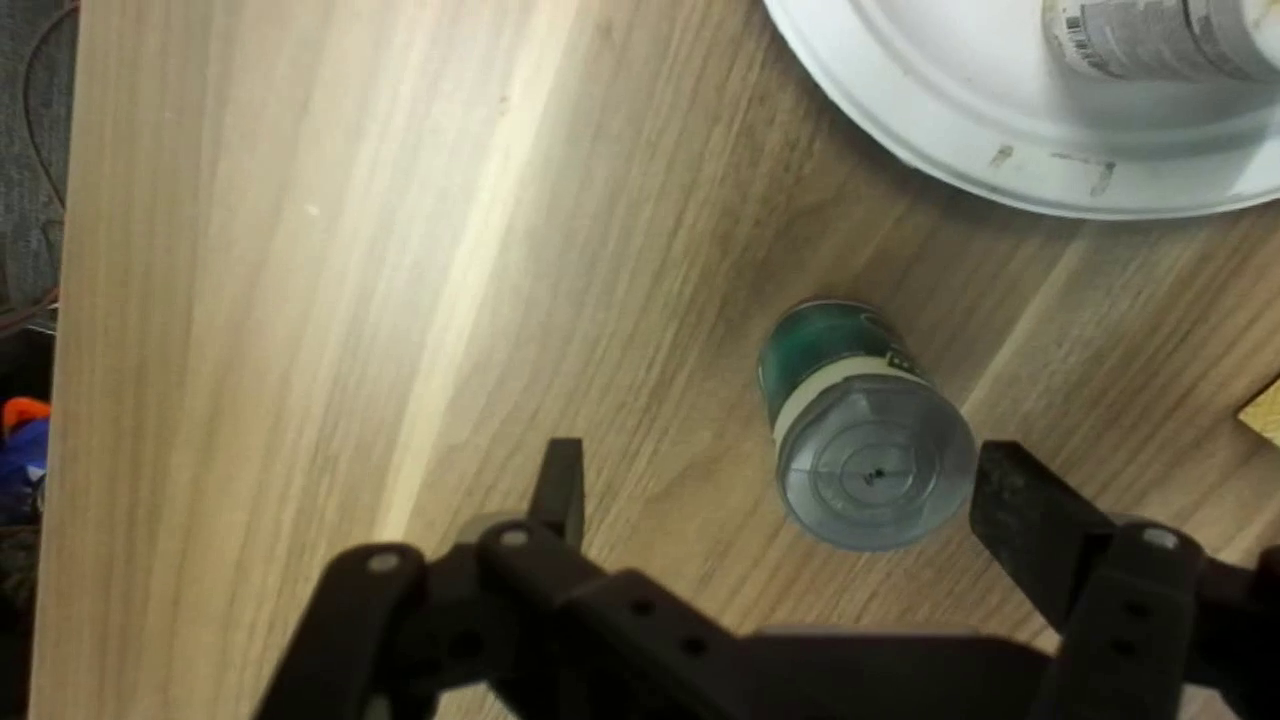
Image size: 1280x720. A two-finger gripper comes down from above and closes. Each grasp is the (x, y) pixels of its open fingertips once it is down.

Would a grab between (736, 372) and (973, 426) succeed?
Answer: Yes

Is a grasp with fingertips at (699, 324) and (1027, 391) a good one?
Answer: Yes

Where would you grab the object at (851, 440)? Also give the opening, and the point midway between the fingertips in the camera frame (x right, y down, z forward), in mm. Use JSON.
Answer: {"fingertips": [[730, 454], [977, 367]], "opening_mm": 68, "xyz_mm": [55, 13, 195]}

